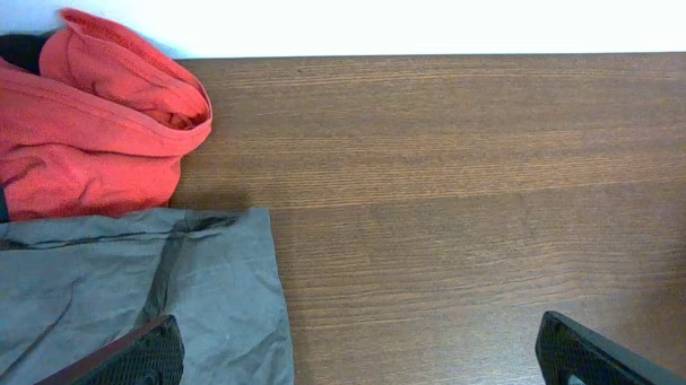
left or right to line up w/ the red cloth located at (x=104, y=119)? -> Left
left or right to line up w/ the grey garment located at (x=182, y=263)? -> Left
The red cloth: how far in front of the fingers, along the direction the hand points? -> 215mm
How far should I advance the hand so its fingertips are level with the grey garment? -> 146mm
